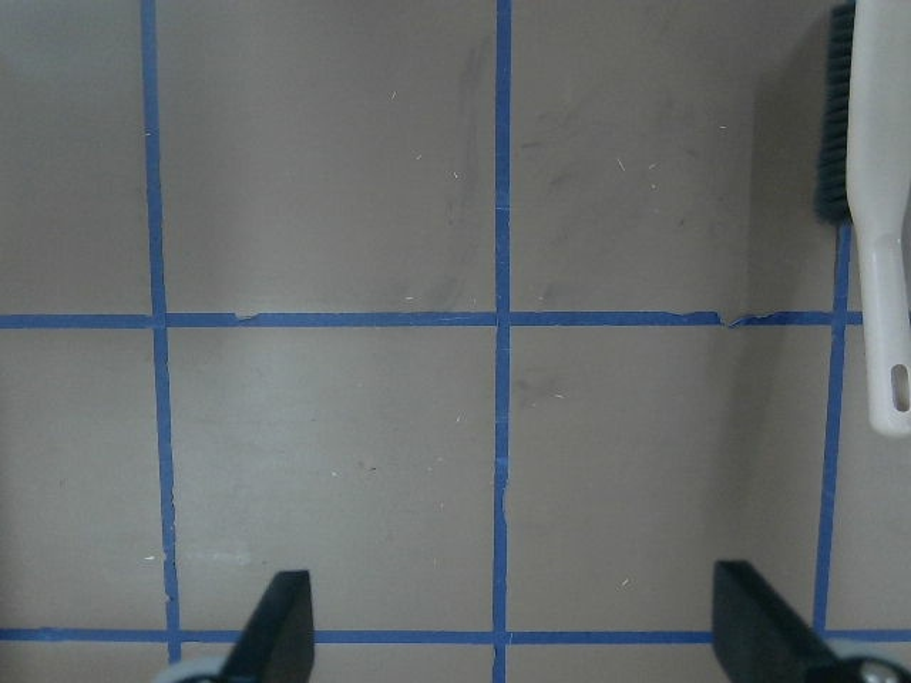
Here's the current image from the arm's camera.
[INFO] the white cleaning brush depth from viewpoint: 0.400m
